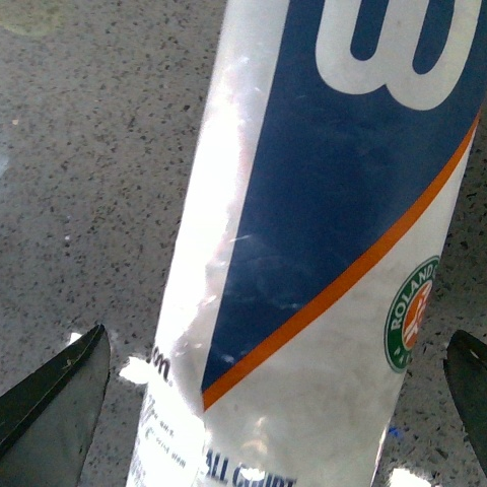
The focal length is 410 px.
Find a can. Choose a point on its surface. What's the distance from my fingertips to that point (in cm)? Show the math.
Where the fingertips would meet: pixel (268, 339), depth ≈ 10.0 cm
Can: pixel (343, 109), depth ≈ 7.6 cm
Forward = object depth - fingertip depth = 7.6 - 10.0 = -2.4 cm
Right of the fingertips ≈ 1.2 cm
Down from the fingertips ≈ -4.9 cm
Total distance = √(forward² + right² + down²) = √((-2.4)² + 1.2² + (-4.9)²) = 5.6 cm
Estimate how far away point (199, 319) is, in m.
0.091
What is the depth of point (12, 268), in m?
0.218
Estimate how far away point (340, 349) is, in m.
0.085
